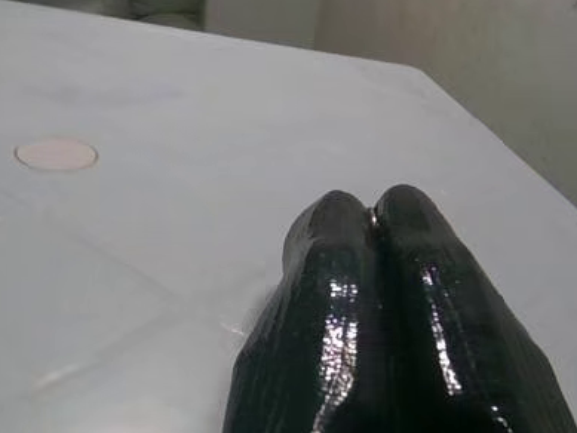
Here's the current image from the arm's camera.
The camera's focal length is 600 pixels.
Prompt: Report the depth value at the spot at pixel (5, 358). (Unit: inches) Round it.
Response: 9 in

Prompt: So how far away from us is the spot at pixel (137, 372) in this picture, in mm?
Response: 242 mm

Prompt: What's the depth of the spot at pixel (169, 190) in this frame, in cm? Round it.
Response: 38 cm

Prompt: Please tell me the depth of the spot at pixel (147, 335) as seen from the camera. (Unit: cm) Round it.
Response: 26 cm

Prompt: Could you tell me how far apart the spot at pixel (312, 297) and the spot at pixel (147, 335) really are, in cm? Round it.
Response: 21 cm

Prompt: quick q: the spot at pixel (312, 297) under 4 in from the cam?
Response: yes

